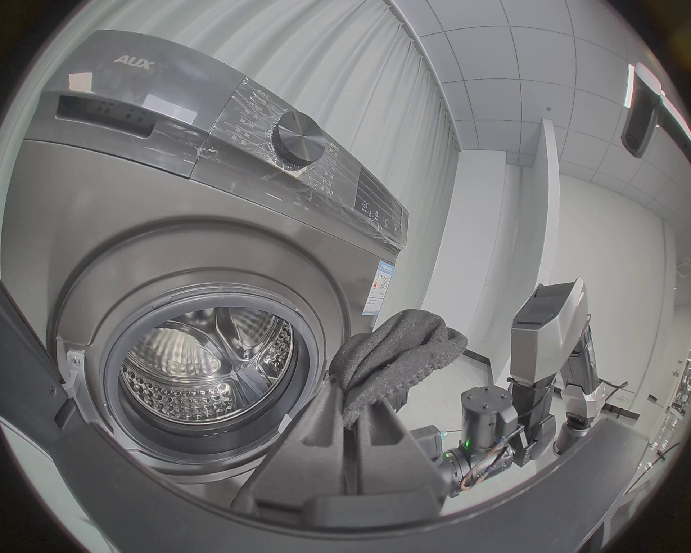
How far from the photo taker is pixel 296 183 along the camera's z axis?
0.608ft

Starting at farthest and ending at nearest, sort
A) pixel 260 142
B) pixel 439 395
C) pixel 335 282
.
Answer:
pixel 439 395 > pixel 335 282 > pixel 260 142

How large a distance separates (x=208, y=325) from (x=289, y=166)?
0.460m

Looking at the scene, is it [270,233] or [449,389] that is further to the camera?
[449,389]

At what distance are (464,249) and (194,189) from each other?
2.703 metres

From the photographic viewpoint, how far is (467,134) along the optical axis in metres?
2.058

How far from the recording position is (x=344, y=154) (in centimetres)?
23.1

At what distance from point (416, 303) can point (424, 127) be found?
1.914 m

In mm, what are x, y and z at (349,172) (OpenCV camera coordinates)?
(7, -144, 241)

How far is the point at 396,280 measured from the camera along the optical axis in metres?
1.612

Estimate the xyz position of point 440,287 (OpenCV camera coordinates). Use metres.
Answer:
(1.267, 0.144, 2.312)

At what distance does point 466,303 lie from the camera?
2111 millimetres

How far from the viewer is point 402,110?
1.107 meters

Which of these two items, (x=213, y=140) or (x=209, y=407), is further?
(x=209, y=407)

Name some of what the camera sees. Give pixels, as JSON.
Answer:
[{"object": "cloth", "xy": [399, 355]}]

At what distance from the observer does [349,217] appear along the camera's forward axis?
256 mm

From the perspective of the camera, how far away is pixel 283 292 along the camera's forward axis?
0.768 ft

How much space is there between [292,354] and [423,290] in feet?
7.226
